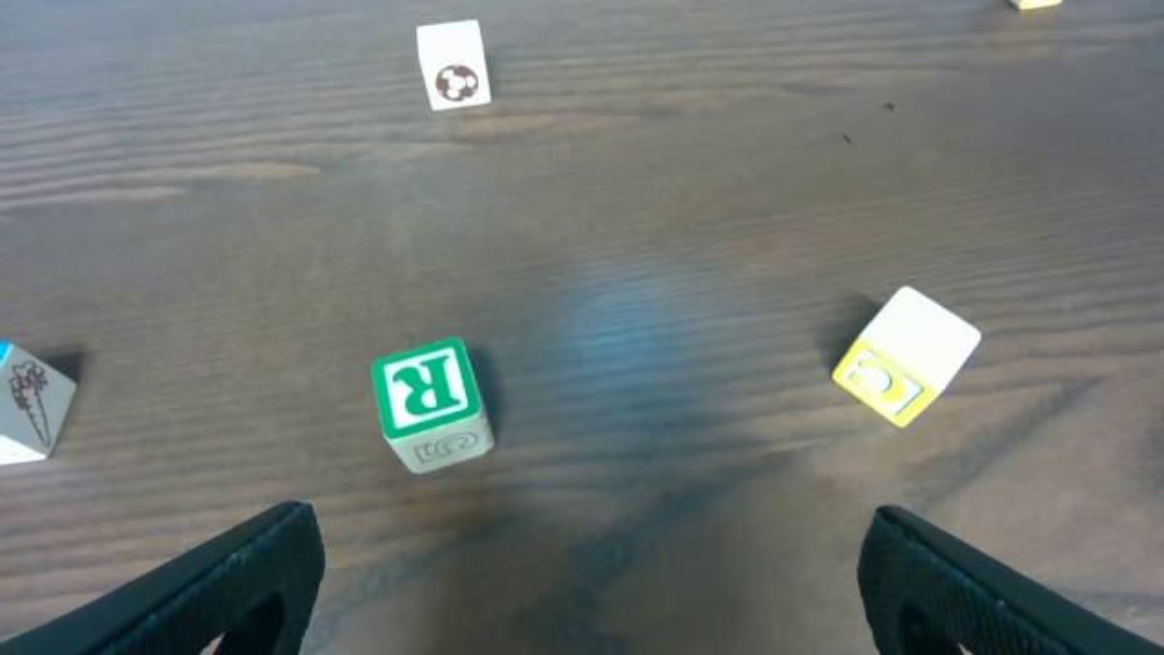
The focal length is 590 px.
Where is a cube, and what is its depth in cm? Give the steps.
Pixel: (39, 390)
Edges: (38, 359), (38, 459)
Size in the image = 459 − 359 = 100 px
Actual size ≈ 3.4 cm
Distance from the camera = focal length × actual size ÷ size in the image = 590 × 3.4 ÷ 100 = 20.1 cm
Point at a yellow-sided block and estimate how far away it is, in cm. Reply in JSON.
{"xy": [892, 390], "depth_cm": 19.8}
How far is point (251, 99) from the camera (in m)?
0.311
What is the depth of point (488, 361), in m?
0.224
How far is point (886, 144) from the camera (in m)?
0.288
